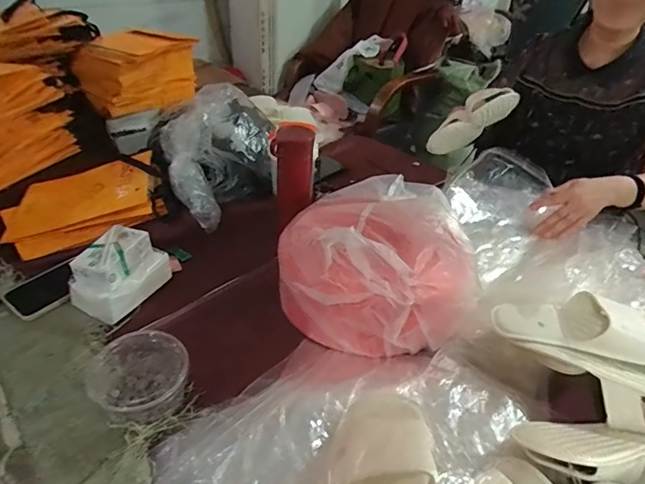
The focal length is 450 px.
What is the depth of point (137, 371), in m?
0.537
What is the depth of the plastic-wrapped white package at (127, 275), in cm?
73.5
